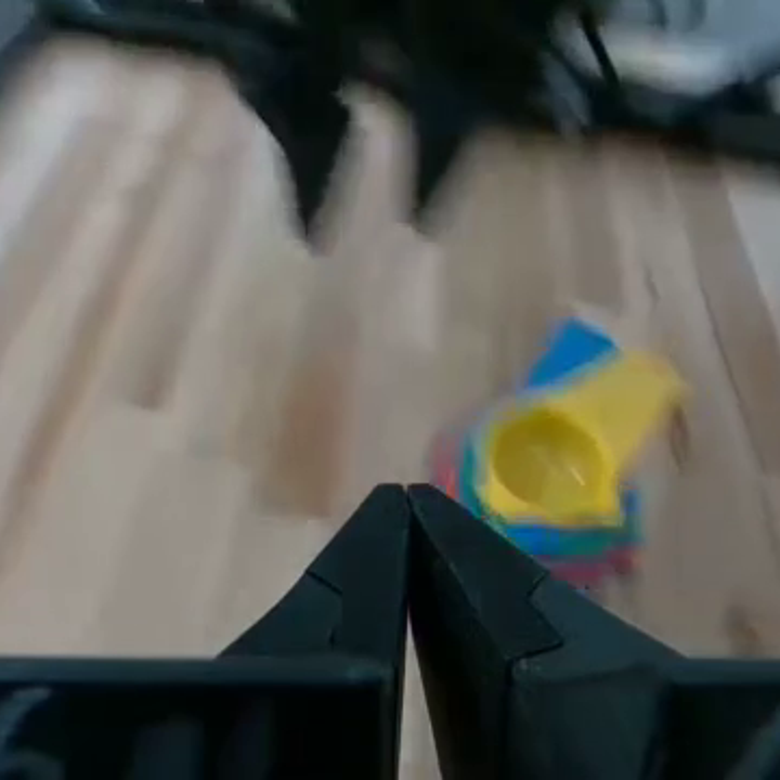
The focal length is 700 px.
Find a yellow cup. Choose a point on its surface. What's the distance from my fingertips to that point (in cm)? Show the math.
Where the fingertips would meet: at (411, 518), depth ≈ 11.0 cm
Yellow cup: at (566, 436), depth ≈ 28.2 cm
Forward = object depth − fingertip depth = 28.2 − 11.0 = 17.2 cm
Right of the fingertips ≈ 7.8 cm
Down from the fingertips ≈ -0.3 cm
Total distance = √(forward² + right² + down²) = √(17.2² + 7.8² + (-0.3)²) = 18.9 cm
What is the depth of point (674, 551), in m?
0.34
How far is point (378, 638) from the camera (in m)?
0.06
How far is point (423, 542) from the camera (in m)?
0.09
